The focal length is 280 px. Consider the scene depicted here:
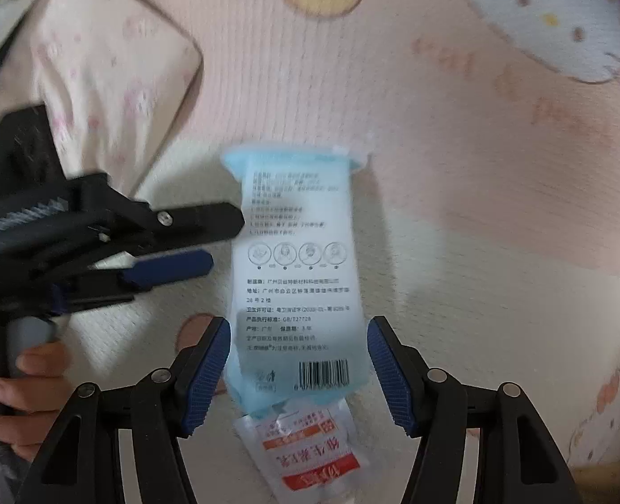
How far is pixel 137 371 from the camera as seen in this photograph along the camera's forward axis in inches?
7.16

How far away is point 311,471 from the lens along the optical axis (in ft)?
0.438

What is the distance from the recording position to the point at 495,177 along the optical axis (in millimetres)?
191

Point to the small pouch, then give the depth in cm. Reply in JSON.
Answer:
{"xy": [314, 452], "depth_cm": 13.8}

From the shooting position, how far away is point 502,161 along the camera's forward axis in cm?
18.2

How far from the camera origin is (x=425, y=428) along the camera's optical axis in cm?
5.9

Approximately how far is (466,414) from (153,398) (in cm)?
8.6

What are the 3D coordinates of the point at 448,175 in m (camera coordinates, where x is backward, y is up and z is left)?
(-0.201, 0.062, -0.115)

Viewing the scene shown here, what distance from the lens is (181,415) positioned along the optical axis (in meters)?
0.062

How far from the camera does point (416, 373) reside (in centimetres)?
7.8

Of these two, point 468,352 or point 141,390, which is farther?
point 468,352

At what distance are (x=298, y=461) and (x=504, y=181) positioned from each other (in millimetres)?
266

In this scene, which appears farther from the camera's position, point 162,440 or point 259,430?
point 259,430

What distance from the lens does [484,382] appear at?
0.167 metres

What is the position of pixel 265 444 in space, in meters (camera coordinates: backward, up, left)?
(-0.141, -0.122, 0.026)

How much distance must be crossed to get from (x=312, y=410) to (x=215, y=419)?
7.2 cm

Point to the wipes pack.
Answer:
[296, 286]

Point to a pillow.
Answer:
[108,80]

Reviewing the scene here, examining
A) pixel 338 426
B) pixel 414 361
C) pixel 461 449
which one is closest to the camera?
pixel 461 449

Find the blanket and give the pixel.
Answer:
[474, 286]
